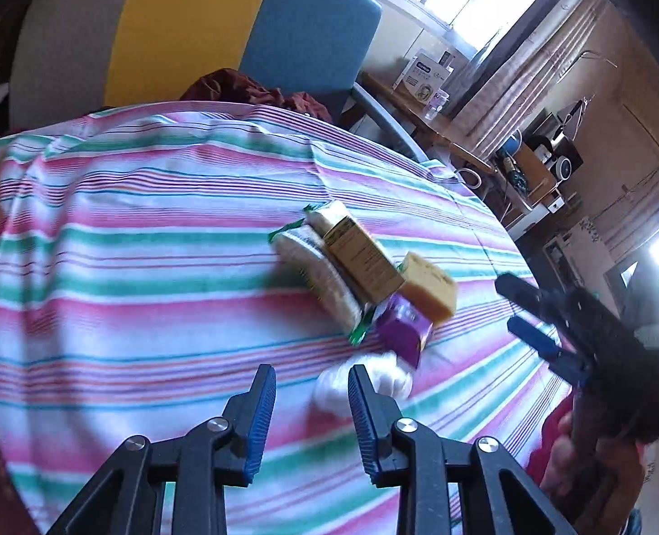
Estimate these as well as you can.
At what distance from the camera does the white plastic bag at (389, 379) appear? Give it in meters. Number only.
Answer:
0.173
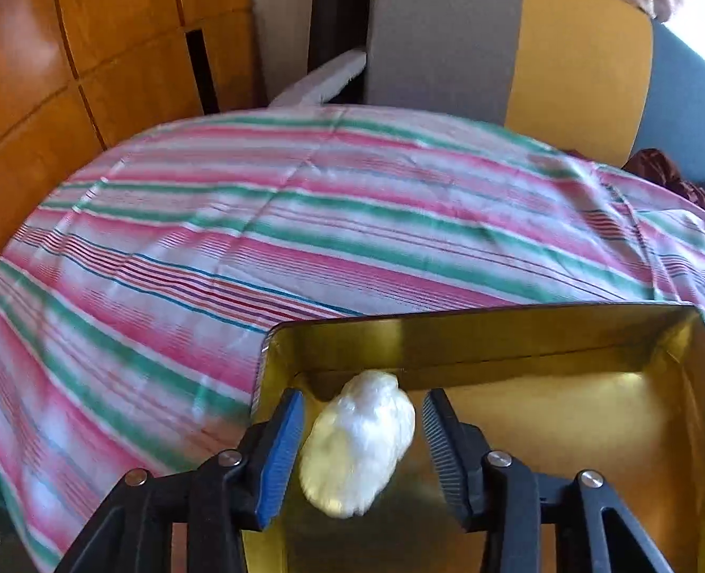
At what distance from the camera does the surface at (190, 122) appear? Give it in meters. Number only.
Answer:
0.414
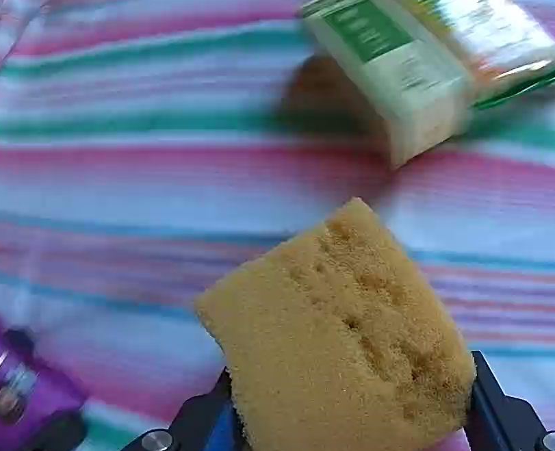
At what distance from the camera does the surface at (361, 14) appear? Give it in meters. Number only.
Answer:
0.138
